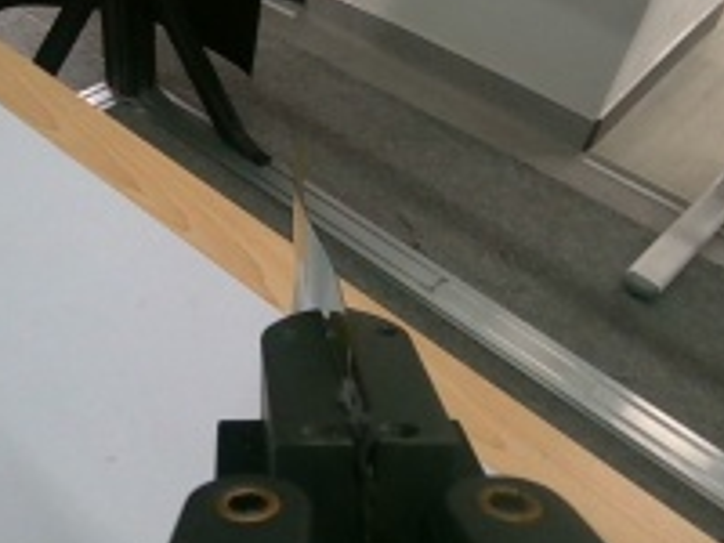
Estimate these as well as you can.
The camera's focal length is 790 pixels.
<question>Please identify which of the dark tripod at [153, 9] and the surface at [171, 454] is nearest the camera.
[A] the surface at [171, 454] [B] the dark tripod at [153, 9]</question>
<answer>A</answer>
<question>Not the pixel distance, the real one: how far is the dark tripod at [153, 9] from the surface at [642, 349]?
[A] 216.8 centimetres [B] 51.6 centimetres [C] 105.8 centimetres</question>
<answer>C</answer>
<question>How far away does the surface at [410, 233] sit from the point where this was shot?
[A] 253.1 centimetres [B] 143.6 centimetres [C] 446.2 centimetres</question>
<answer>B</answer>
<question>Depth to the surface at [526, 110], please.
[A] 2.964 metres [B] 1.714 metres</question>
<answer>B</answer>
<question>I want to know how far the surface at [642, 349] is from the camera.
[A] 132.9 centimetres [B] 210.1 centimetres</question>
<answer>A</answer>
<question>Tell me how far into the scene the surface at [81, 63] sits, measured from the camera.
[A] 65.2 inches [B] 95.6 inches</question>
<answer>A</answer>
